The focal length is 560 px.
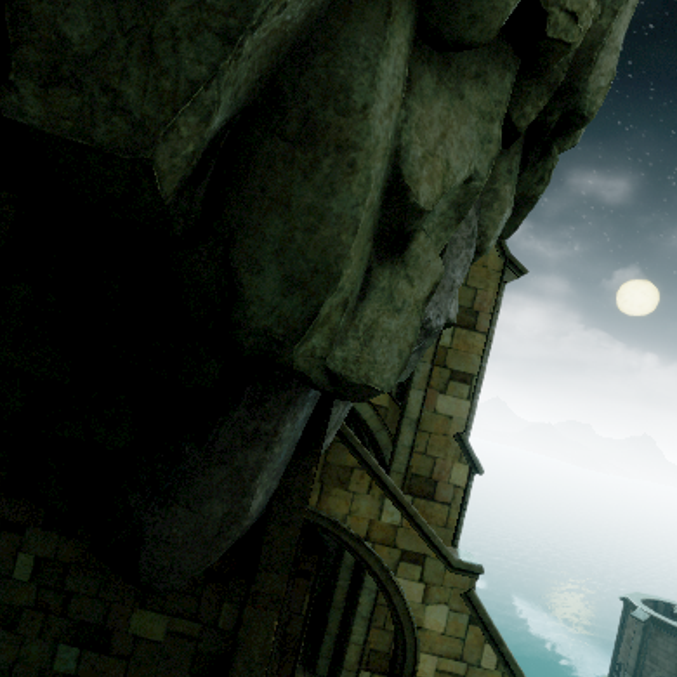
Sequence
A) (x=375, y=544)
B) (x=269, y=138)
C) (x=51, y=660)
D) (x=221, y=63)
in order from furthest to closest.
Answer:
(x=375, y=544), (x=51, y=660), (x=269, y=138), (x=221, y=63)

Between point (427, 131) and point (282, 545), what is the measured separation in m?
6.32

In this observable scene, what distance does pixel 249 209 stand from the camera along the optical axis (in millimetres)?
6389

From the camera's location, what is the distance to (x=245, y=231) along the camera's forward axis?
21.3 feet

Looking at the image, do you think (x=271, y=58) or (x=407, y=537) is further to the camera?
(x=407, y=537)

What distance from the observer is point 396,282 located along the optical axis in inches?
299

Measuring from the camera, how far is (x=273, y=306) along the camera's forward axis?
6.69 meters

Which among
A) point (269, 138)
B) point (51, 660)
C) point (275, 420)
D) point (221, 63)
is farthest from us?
point (51, 660)

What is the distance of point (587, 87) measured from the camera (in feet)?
33.6

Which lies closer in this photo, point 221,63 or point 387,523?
point 221,63

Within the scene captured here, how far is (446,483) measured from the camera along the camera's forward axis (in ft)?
56.2

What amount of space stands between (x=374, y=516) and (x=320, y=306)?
7.58 m

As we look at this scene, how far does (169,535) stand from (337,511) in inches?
223

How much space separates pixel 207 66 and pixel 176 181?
1.13 meters

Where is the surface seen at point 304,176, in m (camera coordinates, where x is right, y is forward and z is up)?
(-0.40, 6.33, 1.83)

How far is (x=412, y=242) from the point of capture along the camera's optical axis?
750 centimetres

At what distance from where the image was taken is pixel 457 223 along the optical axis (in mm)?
8231

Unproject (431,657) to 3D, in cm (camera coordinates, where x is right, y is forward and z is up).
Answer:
(207, 1265, -724)

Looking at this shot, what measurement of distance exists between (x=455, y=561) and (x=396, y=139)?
31.5 feet

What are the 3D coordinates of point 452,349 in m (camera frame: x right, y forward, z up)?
(3.45, 17.37, -0.38)

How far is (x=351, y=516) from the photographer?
12.6 m

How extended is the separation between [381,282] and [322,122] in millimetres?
2199

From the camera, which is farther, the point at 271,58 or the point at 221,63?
the point at 271,58
